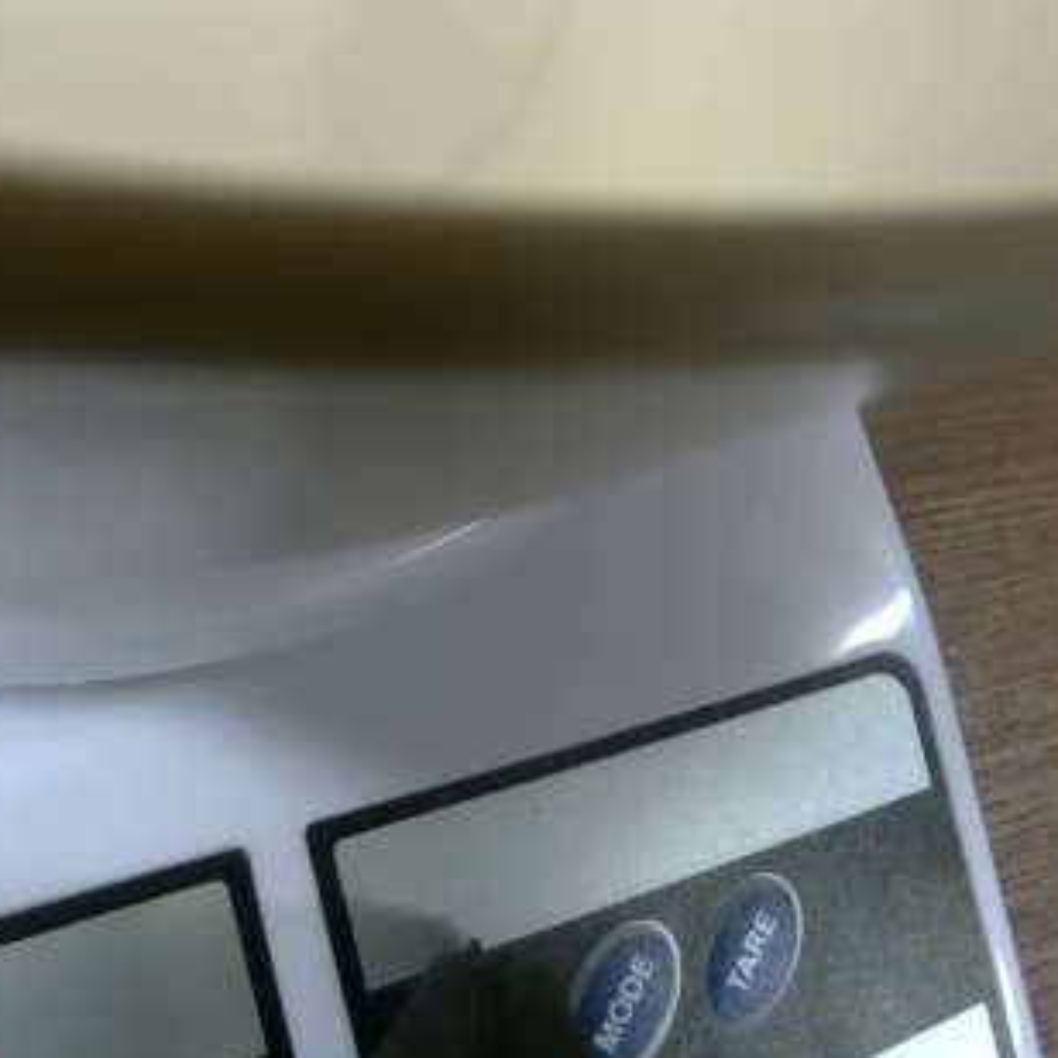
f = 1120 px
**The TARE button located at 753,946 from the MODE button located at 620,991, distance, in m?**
~0.015 meters

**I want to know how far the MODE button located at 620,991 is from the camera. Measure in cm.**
~10.3 centimeters

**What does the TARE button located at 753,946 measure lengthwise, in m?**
~0.015 meters

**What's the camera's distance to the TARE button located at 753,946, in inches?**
~4.3 inches

